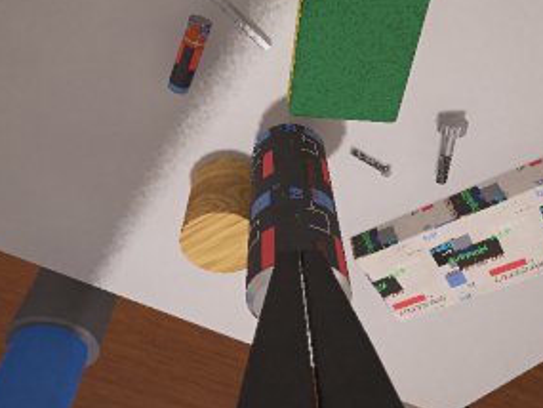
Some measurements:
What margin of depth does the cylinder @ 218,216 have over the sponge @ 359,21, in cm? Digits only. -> 4.8
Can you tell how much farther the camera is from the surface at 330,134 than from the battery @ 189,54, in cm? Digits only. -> 5.6
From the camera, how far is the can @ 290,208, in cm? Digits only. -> 24.1
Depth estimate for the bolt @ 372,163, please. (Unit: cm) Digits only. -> 32.9
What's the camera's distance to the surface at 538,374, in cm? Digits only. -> 234.4
